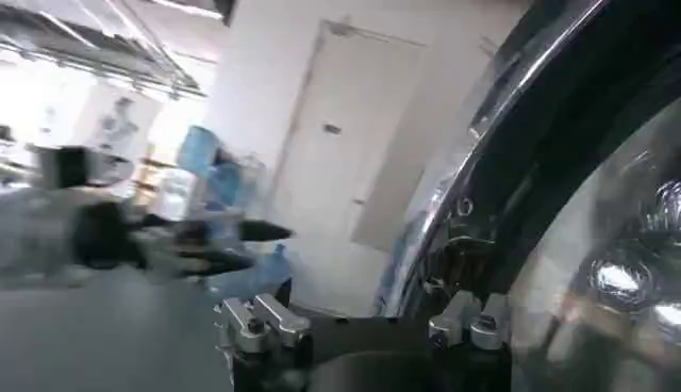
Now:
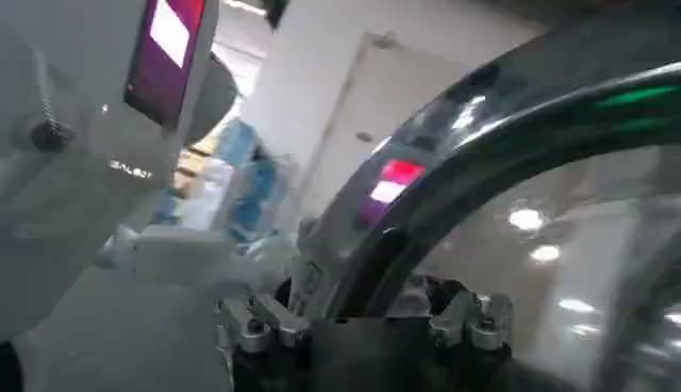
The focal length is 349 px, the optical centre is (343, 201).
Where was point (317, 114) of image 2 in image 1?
[280, 111]
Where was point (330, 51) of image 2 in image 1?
[287, 44]
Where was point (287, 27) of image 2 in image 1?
[240, 23]
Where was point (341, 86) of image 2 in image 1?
[302, 79]
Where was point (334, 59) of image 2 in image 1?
[292, 51]
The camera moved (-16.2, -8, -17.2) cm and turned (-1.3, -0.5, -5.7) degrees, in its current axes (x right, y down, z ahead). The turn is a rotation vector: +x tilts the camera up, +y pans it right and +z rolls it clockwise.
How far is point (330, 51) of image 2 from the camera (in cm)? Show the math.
Same point in image 1: (287, 44)
Lens distortion: small
With the camera's turn undone = (287, 44) rotated by (1.3, 0.5, 5.7) degrees = (306, 30)
Shift in x = 306 - 330 = -24 px
Pixels from centre = 306 - 343 = -37 px
Depth = (focal length · move right - pixels from centre · move ahead) / shift = (349 · (-16.2) - (-37) · (-17.2)) / (-24) = (-5653.8 - 636.4) / (-24) = -6290.2 / (-24) = 262.1 cm
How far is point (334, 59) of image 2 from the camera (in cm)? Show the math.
Same point in image 1: (292, 51)
Lens distortion: small
With the camera's turn undone = (292, 51) rotated by (1.3, 0.5, 5.7) degrees = (310, 37)
Shift in x = 310 - 334 = -24 px
Pixels from centre = 310 - 343 = -33 px
Depth = (focal length · move right - pixels from centre · move ahead) / shift = (349 · (-16.2) - (-33) · (-17.2)) / (-24) = (-5653.8 - 567.6) / (-24) = -6221.4 / (-24) = 259.2 cm
